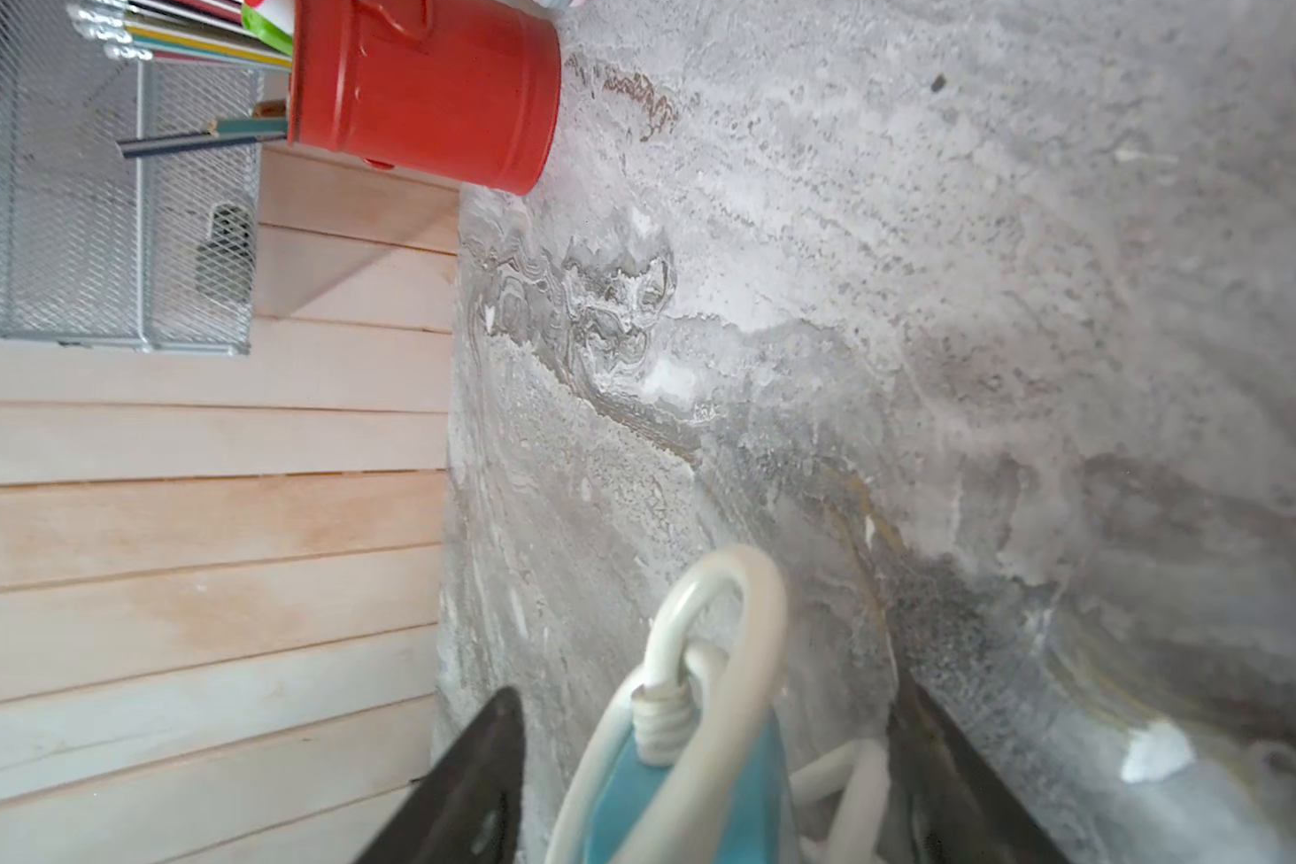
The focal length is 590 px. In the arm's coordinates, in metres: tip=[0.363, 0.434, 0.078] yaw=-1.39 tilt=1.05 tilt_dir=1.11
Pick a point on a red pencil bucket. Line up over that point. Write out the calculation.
Red pencil bucket: at (423, 71)
Going straight down, the gripper lands at: (933, 649)
Offset right in the picture ≈ -0.213 m
Offset up in the picture ≈ 0.201 m
Picture right, in the arm's axes = (cos(yaw), sin(yaw)) = (cos(-1.39), sin(-1.39)) = (0.180, -0.984)
Picture up, in the arm's axes = (-sin(yaw), cos(yaw)) = (0.984, 0.180)
Move = offset right × picture right + offset up × picture up = -0.213 × (0.180, -0.984) + 0.201 × (0.984, 0.180) = (0.159, 0.246) m
Goal = tip + move = (0.363, 0.434) + (0.159, 0.246) = (0.522, 0.680) m
Distance to move = √(0.159² + 0.246²) = 0.293 m
Lined up to begin with (within 0.02 m)? 0.293 ≥ 0.02, so no
